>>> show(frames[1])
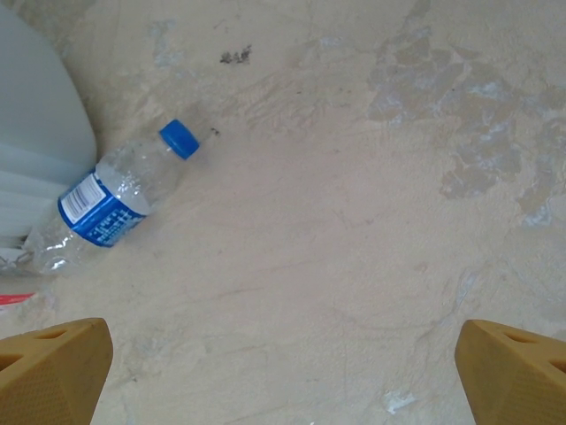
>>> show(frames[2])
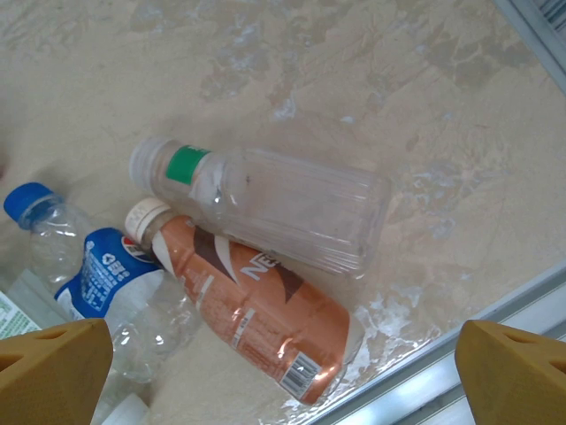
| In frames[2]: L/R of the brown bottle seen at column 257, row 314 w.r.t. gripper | left |
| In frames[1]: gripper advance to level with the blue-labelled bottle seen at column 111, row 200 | 0.165 metres |
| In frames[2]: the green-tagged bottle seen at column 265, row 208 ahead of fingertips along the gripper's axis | 0.102 metres |
